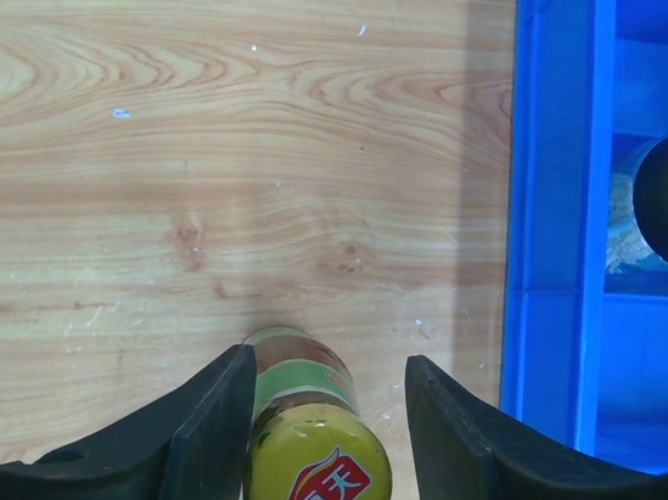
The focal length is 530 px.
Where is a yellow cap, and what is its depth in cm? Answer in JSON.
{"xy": [319, 477], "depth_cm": 12.1}
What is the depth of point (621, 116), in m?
0.328
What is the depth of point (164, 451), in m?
0.078
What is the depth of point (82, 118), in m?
0.284
